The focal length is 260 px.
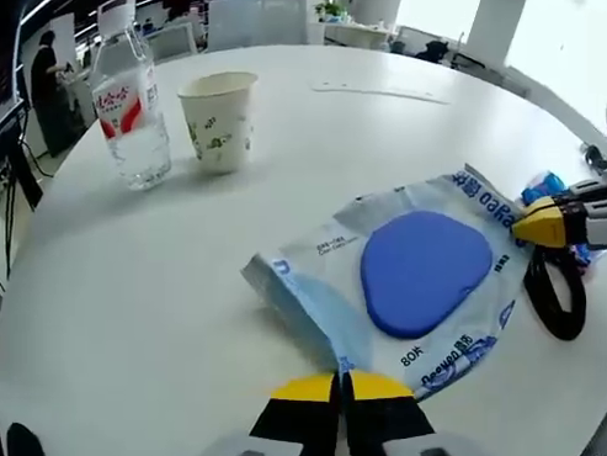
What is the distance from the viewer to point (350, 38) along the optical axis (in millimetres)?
3434

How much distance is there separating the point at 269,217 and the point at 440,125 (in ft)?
1.071

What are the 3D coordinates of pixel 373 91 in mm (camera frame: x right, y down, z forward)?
(119, -253, 419)

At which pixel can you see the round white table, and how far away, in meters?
(160,317), 0.139 meters

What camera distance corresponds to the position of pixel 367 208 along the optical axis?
0.588 ft

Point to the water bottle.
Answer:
[126,107]

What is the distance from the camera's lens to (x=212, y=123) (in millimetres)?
187

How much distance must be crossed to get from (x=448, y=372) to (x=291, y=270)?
10.8cm

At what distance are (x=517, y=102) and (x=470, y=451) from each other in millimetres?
1358

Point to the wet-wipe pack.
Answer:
[406,280]

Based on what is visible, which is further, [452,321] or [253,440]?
[452,321]

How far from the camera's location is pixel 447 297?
13.6 cm

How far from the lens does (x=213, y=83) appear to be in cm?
21.0

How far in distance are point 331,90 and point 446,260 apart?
1.188 feet

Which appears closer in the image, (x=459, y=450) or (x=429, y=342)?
(x=459, y=450)

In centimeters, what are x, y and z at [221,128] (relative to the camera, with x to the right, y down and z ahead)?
(-6.8, -8.1, 19.4)

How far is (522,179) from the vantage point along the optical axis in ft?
0.926

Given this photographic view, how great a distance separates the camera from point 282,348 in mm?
132

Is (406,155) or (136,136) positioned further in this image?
(406,155)

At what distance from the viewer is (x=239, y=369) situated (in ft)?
0.402
